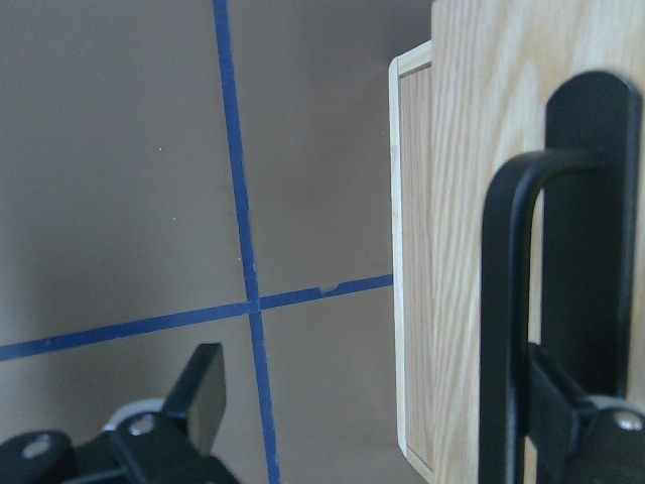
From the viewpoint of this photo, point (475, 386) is 21.6 centimeters away.
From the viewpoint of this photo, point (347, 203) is 37.9 centimeters away.
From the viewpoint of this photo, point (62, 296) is 31.7 centimeters away.
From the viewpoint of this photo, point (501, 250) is 13.1 centimeters away.
